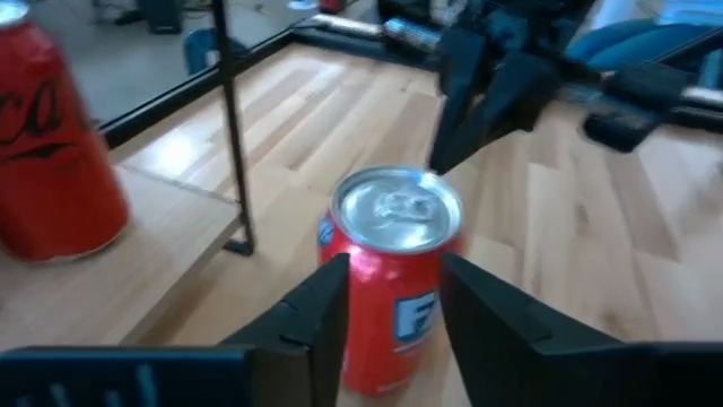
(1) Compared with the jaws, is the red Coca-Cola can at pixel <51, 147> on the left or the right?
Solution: left
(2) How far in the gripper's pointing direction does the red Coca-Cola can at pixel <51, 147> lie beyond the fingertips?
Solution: about 7.1 cm
